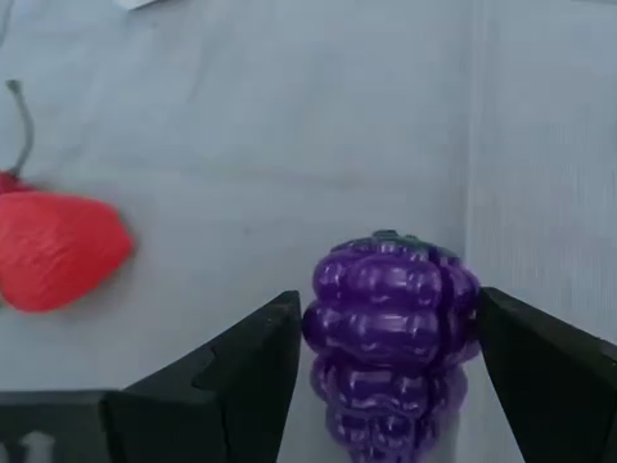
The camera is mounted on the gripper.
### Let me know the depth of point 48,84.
Looks like 0.185 metres.

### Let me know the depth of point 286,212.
Looks like 0.154 metres.

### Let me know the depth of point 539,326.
Looks like 0.077 metres.

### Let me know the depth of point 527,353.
Looks like 0.076 metres.

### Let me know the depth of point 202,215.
Looks like 0.158 metres.

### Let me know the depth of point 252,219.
Looks like 0.154 metres.

